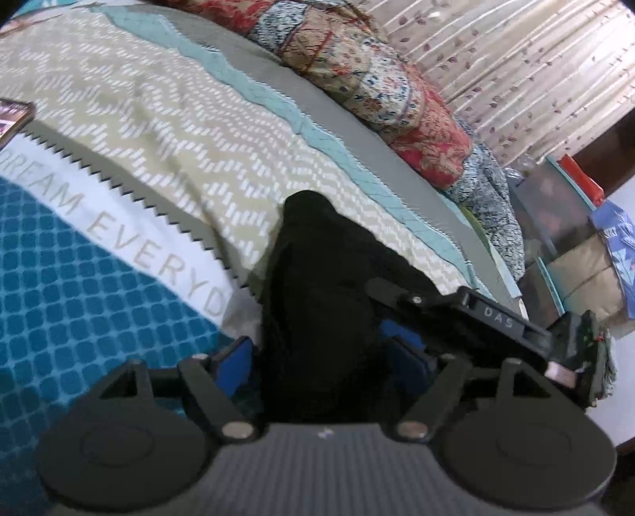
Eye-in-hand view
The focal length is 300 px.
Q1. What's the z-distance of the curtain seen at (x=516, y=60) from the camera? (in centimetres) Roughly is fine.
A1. 86cm.

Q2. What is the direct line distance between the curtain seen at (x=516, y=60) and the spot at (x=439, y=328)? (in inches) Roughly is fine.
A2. 58in.

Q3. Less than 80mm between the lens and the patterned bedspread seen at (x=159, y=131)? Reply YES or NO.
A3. NO.

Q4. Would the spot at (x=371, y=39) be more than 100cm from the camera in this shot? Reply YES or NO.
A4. NO.

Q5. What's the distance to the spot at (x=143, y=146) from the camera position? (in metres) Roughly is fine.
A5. 0.18m.

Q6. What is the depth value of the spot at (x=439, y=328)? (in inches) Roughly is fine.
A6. 6in.

